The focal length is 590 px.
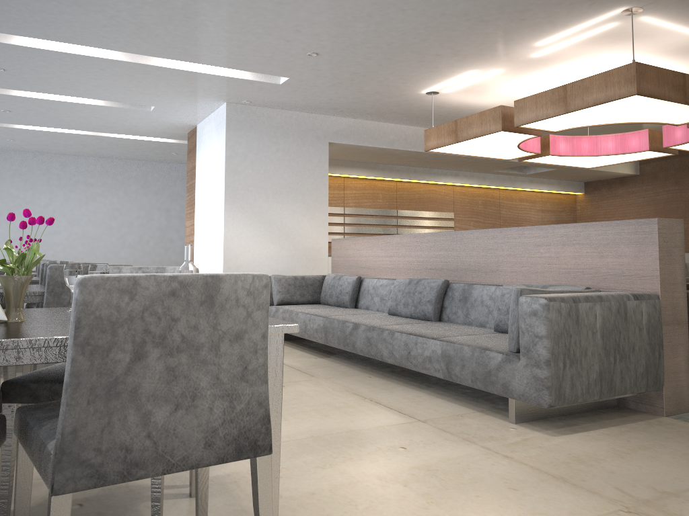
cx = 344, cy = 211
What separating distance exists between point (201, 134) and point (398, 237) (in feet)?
11.0

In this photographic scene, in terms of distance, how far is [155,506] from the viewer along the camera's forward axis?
1.64 m

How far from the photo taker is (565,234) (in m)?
3.60

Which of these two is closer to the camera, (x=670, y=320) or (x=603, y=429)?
(x=603, y=429)

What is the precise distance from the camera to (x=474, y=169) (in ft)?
30.2

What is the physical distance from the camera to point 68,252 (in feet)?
32.1

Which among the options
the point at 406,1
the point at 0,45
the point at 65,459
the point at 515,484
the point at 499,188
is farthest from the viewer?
the point at 499,188

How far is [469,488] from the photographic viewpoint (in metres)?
2.05

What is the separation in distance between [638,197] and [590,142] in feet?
13.1

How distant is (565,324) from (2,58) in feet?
16.3

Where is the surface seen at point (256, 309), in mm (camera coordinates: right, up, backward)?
(-180, -202, -1220)

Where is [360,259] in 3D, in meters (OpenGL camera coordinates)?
(0.15, -0.47, -5.83)

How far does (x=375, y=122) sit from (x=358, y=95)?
119 centimetres

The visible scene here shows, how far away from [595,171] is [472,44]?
554 cm

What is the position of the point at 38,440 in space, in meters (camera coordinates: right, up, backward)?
(-0.60, -0.45, -1.17)

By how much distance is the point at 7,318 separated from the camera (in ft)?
4.74

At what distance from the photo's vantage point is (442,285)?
430 cm

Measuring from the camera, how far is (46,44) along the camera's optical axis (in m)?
4.88

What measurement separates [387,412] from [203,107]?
466 centimetres

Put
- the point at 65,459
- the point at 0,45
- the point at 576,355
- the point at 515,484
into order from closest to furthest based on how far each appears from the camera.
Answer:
the point at 65,459, the point at 515,484, the point at 576,355, the point at 0,45

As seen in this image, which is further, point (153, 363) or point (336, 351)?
point (336, 351)

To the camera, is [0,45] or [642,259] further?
[0,45]

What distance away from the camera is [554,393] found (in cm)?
265
